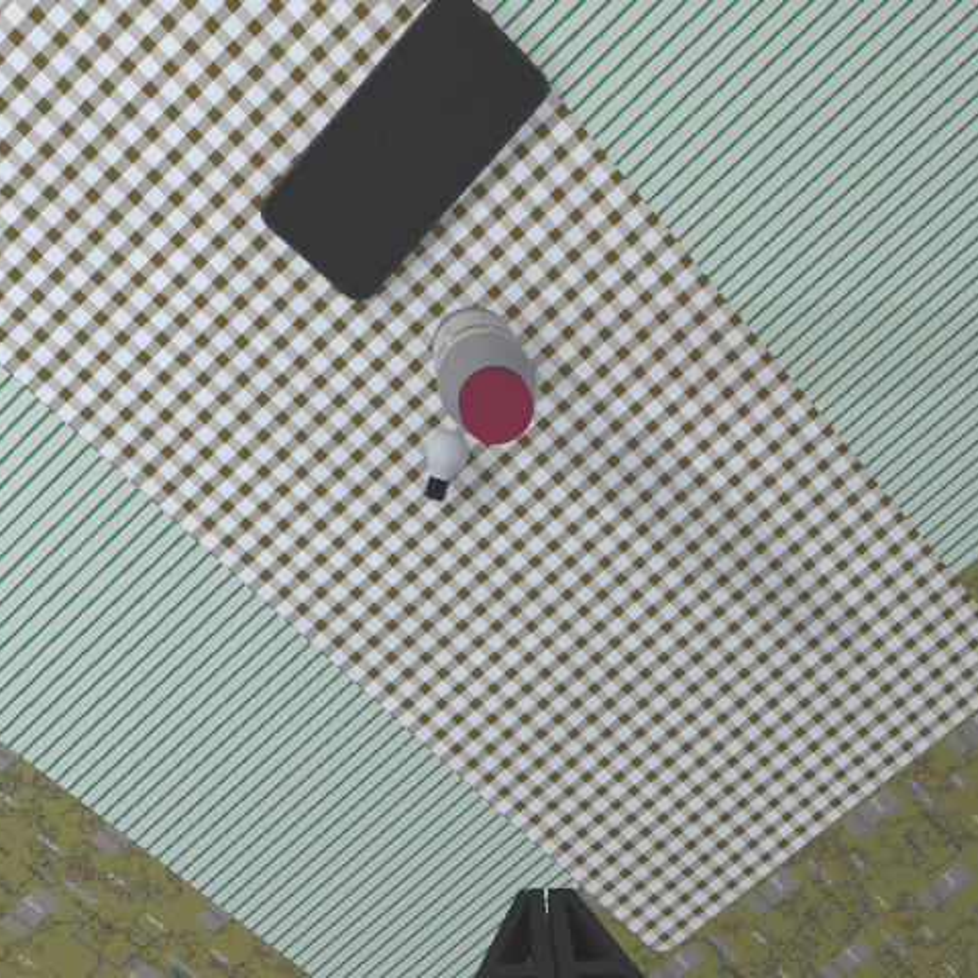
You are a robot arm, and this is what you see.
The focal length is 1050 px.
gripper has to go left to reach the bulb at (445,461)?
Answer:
yes
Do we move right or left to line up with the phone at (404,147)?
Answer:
left
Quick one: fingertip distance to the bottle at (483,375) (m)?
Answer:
0.282 m
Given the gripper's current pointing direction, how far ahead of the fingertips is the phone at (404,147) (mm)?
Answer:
419 mm
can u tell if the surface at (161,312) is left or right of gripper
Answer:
left
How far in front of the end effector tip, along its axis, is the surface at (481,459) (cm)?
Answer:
41.6 cm
